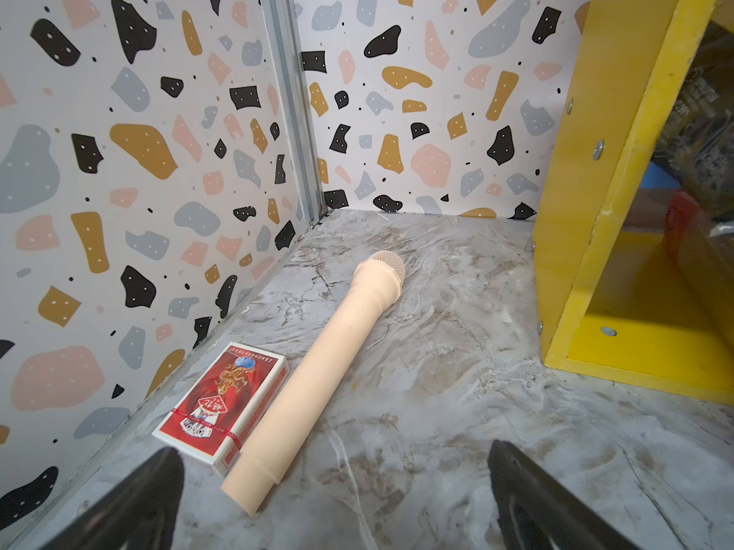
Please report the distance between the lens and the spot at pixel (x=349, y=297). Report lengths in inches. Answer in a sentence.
Along the camera's viewing axis, the spot at pixel (x=349, y=297) is 10.8 inches out.
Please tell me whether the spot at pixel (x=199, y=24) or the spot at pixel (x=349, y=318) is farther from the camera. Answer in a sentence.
Comparing how far the spot at pixel (x=199, y=24) and the spot at pixel (x=349, y=318) are from the camera, the farther is the spot at pixel (x=199, y=24).
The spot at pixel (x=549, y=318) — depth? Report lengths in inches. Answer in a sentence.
The spot at pixel (x=549, y=318) appears at a camera distance of 10.0 inches.
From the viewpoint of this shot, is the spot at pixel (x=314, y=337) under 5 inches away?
No
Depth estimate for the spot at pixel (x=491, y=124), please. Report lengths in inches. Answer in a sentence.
The range from the camera to the spot at pixel (x=491, y=124) is 16.8 inches.
